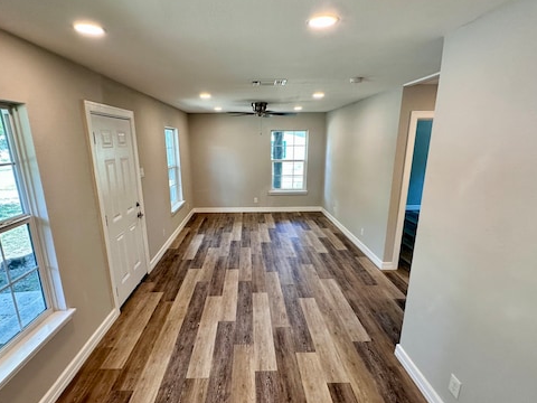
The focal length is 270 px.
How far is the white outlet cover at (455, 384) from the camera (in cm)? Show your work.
Edges: (452, 373), (456, 399)
Actual size: about 15.3 cm
Apparent size = sqrt((456 - 452)^2 + (399 - 373)^2) = 26 px
Distance from the camera = focal length * actual size / apparent size = 270 * 15.3 / 26 = 158.9 cm
